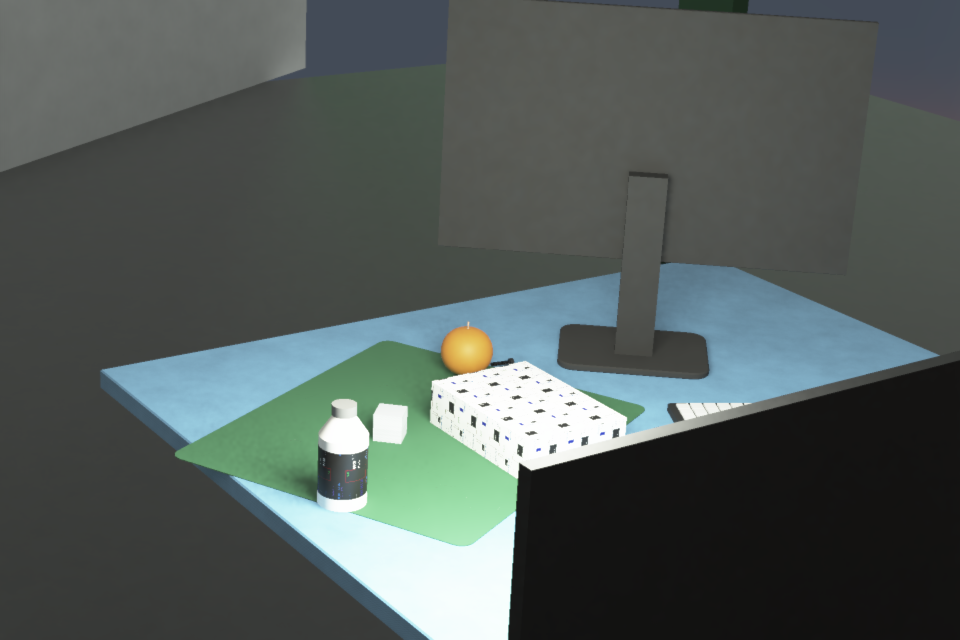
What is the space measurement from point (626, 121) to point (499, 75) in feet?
0.62

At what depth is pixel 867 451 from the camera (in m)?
1.92

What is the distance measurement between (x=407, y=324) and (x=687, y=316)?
447 mm

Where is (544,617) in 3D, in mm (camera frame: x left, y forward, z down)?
(-62, 1717, 284)

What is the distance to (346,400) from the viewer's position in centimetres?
211.8

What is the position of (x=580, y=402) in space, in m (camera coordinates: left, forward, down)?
(-0.130, 2.319, 0.106)

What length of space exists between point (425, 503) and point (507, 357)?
50.3 cm

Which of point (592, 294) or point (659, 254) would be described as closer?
point (659, 254)

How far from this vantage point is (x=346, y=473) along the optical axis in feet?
6.91

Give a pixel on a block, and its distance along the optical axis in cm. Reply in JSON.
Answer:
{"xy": [390, 423], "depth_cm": 230.7}

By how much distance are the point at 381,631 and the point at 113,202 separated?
2.71m

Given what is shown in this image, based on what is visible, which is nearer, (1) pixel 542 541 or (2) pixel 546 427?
(1) pixel 542 541

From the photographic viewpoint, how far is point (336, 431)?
2098 millimetres

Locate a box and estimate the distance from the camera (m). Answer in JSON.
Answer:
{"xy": [519, 414], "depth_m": 2.272}

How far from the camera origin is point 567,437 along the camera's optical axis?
223.2 cm

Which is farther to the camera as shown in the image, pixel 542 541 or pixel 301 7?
pixel 301 7

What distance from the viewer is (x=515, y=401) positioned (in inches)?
90.97

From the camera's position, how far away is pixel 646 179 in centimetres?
253.4

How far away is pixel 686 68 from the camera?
8.209ft
